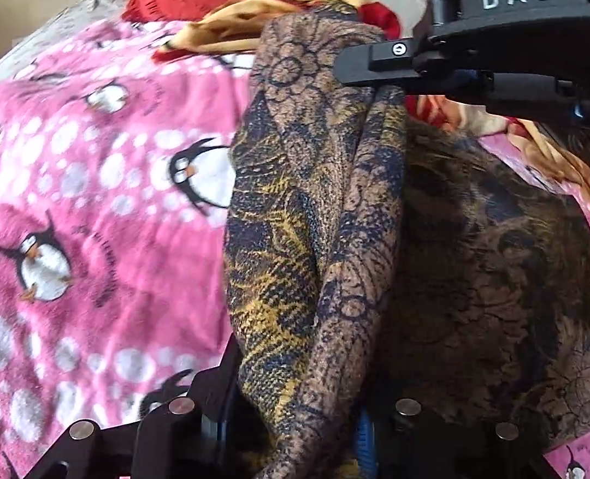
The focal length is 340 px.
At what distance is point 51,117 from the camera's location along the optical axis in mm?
177

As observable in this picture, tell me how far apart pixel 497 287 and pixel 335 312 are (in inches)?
6.39

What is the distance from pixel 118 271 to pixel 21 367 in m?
0.073

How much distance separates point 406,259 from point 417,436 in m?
0.126

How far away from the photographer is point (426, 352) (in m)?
0.161

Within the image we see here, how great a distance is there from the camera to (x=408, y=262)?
180mm

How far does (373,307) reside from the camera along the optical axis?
0.082 m

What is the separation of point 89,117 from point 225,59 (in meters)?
0.120

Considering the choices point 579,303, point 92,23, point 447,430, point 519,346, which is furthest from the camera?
point 92,23

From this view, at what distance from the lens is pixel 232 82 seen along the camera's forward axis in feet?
0.774

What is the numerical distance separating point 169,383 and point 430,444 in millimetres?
120

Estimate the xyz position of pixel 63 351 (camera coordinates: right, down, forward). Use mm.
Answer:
(-109, 50, 124)

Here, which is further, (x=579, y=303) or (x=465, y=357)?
(x=579, y=303)

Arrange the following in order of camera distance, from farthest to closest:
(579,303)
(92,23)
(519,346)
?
(92,23) > (579,303) > (519,346)

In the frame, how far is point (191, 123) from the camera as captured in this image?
207 mm

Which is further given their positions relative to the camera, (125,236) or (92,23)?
(92,23)

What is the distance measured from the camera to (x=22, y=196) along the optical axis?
15.4 centimetres

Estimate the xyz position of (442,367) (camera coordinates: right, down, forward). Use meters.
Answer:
(0.080, 0.068, 0.160)

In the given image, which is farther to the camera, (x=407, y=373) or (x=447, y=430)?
(x=407, y=373)

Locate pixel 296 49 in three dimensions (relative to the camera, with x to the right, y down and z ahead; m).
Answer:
(0.001, -0.086, 0.134)

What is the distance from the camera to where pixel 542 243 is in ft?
0.728

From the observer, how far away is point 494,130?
0.375 metres

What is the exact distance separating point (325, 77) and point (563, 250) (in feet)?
0.837
